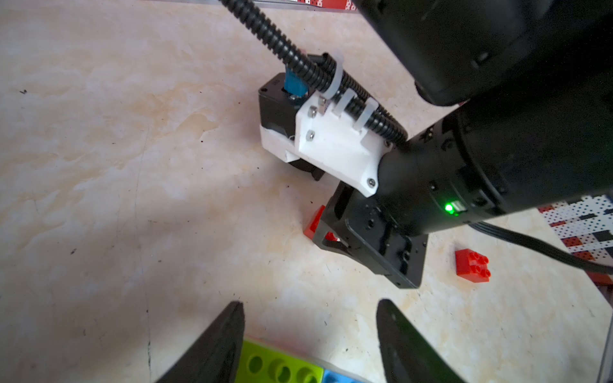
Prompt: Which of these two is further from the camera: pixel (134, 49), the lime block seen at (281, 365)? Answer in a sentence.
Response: Of the pair pixel (134, 49) and the lime block seen at (281, 365), the one farther out is pixel (134, 49).

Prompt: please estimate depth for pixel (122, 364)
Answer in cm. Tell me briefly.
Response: The range from the camera to pixel (122, 364) is 15.4 centimeters.

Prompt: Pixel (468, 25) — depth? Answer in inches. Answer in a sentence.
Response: The estimated depth of pixel (468, 25) from the camera is 2.6 inches.

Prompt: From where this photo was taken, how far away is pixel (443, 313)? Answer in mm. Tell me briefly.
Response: The camera is separated from pixel (443, 313) by 256 millimeters.

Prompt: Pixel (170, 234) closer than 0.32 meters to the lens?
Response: yep

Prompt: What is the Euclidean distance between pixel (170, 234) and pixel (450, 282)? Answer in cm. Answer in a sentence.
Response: In the real scene, pixel (170, 234) and pixel (450, 282) are separated by 32.6 centimeters, point to point.

